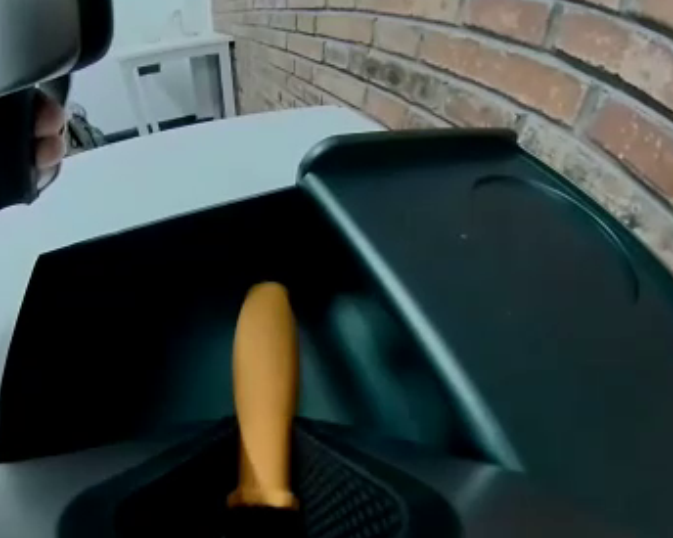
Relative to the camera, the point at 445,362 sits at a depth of 7.7 cm.
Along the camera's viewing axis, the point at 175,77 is 170.6 cm out.
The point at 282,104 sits 91.4 cm from the camera.
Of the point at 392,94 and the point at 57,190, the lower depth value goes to the point at 57,190.
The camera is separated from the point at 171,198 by 22.9 cm.
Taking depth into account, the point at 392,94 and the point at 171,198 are 40.7 cm apart.
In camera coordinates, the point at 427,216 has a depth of 11.4 cm.
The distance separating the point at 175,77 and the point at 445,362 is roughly 245.3 cm.
